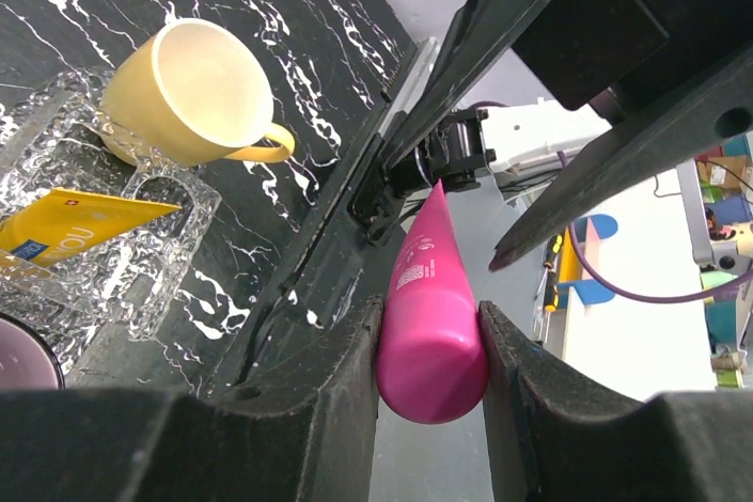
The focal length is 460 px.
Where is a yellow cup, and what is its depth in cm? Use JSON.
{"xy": [189, 93], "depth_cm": 28.8}
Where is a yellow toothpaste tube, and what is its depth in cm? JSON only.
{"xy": [73, 219], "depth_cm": 19.7}
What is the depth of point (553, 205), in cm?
14.7
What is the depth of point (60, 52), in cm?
31.1
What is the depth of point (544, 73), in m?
0.178
